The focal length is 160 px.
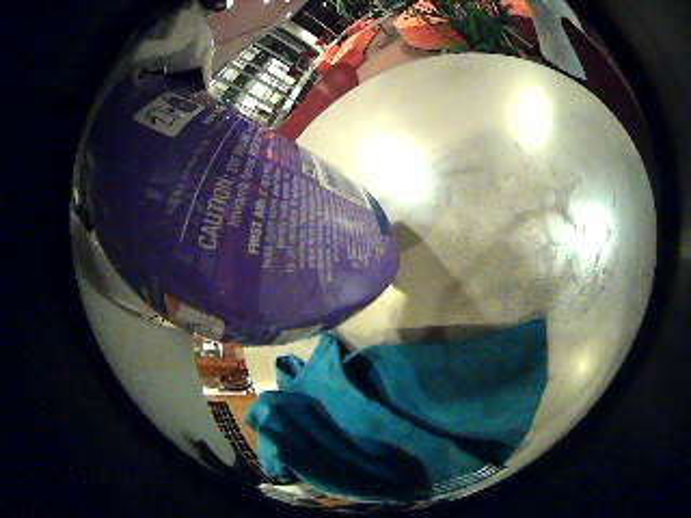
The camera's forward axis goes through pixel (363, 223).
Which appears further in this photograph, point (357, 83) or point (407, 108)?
point (357, 83)

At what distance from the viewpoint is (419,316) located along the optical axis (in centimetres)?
10.1

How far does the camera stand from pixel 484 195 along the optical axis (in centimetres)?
9.4

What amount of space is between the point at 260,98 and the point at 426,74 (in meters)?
5.346

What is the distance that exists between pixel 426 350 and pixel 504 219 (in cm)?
9.7

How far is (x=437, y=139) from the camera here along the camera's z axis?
0.128 meters

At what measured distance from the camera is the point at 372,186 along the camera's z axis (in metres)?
0.167

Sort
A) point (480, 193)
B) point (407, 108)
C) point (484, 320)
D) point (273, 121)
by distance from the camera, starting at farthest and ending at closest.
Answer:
point (273, 121) → point (407, 108) → point (480, 193) → point (484, 320)

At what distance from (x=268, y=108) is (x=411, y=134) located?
17.764ft

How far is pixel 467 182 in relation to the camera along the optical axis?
0.340ft

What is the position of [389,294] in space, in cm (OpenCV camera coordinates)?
(1.9, 6.2, 12.1)

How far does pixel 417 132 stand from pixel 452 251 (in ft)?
0.379

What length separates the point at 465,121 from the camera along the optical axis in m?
0.113

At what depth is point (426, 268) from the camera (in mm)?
109

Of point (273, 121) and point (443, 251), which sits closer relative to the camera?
point (443, 251)

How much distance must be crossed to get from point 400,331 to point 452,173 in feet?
0.416

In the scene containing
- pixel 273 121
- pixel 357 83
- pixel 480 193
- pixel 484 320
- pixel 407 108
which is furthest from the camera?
pixel 273 121

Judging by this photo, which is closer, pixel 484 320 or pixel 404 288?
pixel 484 320

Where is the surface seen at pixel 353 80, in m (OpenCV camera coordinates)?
(-0.048, -0.516, 0.496)

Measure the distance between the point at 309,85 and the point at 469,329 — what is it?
222.56 inches

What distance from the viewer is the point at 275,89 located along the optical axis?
335.7 centimetres

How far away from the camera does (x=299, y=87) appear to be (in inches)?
143.21

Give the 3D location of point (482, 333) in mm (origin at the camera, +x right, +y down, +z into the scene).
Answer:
(71, 71, 70)
